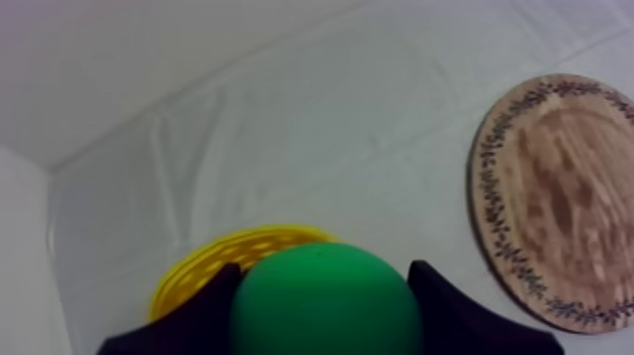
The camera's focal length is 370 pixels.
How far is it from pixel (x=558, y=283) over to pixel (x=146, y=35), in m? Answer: 0.574 m
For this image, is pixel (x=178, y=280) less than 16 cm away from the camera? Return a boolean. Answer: False
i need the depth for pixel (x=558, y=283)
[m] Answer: 0.315 m
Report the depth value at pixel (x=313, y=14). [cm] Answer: 49.0 cm
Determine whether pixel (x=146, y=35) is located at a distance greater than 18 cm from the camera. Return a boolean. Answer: True
